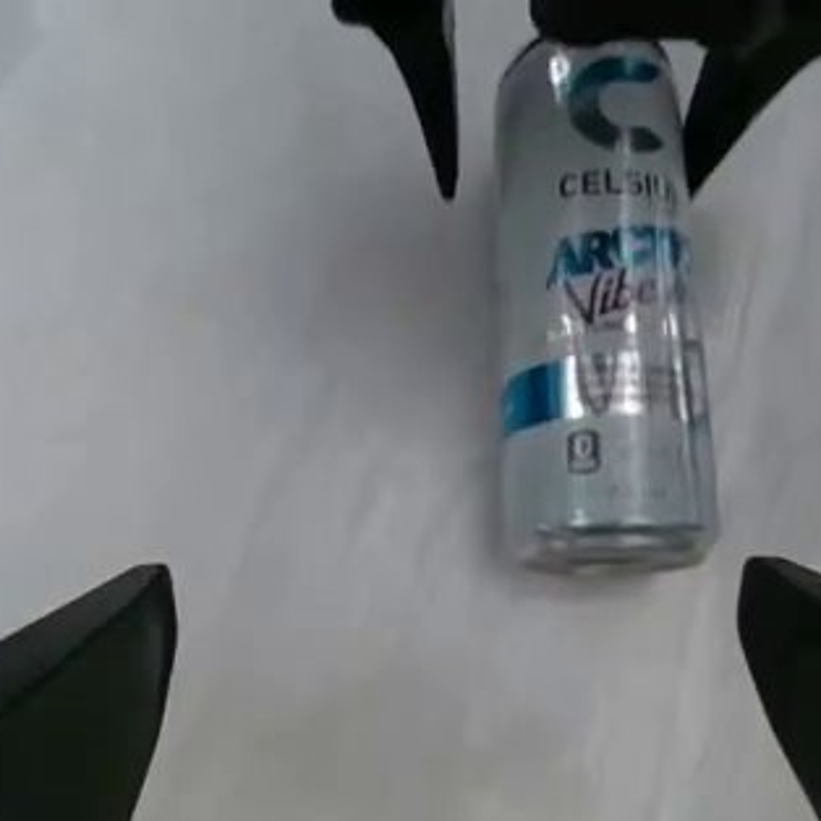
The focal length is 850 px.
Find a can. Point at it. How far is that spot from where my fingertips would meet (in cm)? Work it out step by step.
Where the fingertips would meet: pixel (450, 615), depth ~ 10.9 cm
Can: pixel (607, 466), depth ~ 22.2 cm
Forward = object depth - fingertip depth = 22.2 - 10.9 = 11.3 cm
Right of the fingertips ~ 5.2 cm
Down from the fingertips ~ -2.0 cm
Distance = sqrt(forward**2 + right**2 + down**2) = sqrt(11.3**2 + 5.2**2 + (-2.0)**2) = 12.6 cm
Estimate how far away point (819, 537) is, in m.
0.263
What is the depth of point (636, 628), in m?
0.258
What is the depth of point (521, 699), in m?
0.254
